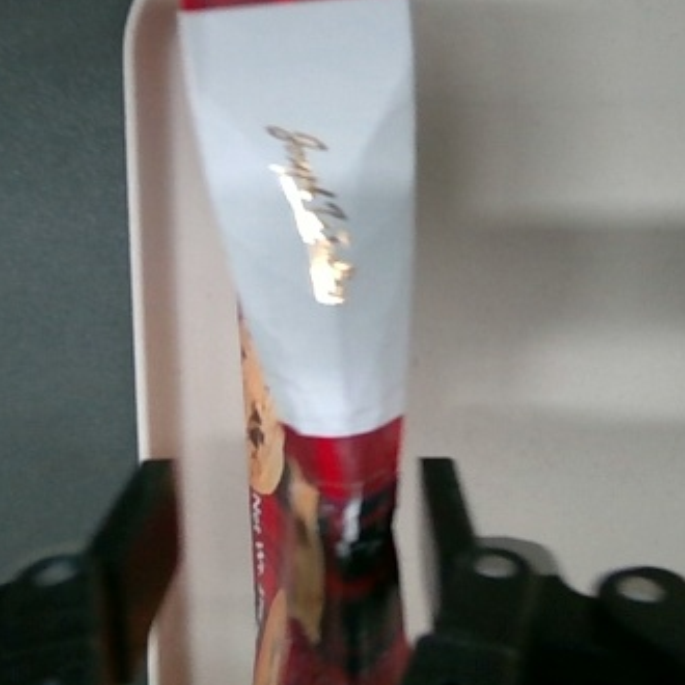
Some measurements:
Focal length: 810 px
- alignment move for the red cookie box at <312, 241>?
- To face the red cookie box at <312, 241> head-on, the hand should translate 1 cm right and 6 cm up.
